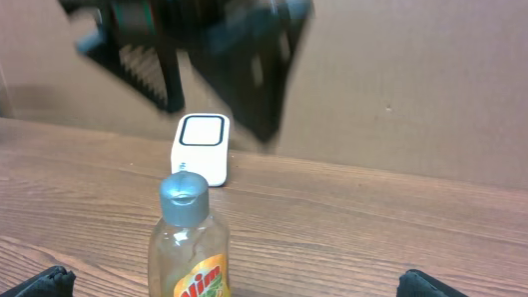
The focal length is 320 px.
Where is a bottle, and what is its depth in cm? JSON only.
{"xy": [190, 292], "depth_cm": 22.1}
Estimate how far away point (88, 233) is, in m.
0.419
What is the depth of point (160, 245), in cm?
21.9
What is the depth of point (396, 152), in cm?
57.7
